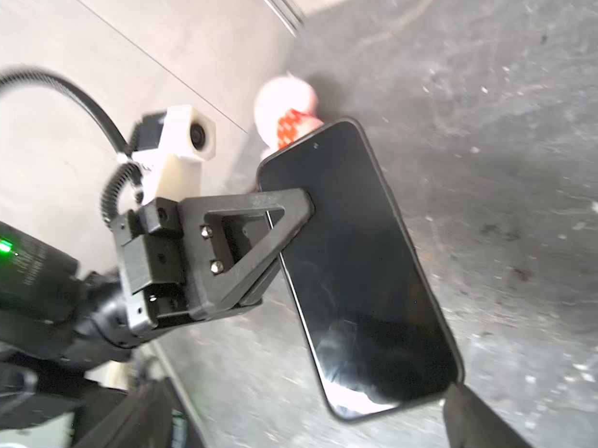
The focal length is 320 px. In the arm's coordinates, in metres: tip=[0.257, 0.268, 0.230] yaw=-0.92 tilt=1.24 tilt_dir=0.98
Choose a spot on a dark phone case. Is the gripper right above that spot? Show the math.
Dark phone case: pixel (342, 121)
Spot straight below the gripper: (522, 444)
Offset right in the picture ≈ 0.002 m
Offset up in the picture ≈ 0.141 m
Picture right, in the arm's axes = (cos(yaw), sin(yaw)) = (cos(-0.92), sin(-0.92)) = (0.606, -0.796)
Picture up, in the arm's axes = (-sin(yaw), cos(yaw)) = (0.796, 0.606)
Move = offset right · picture right + offset up · picture up = 0.002 · (0.606, -0.796) + 0.141 · (0.796, 0.606) = (0.113, 0.084) m
New position = tip + move = (0.257, 0.268) + (0.113, 0.084) = (0.370, 0.352) m
Distance to move = √(0.113² + 0.084²) = 0.141 m
Lined up (within 0.02 m)? 0.141 ≥ 0.02, so no
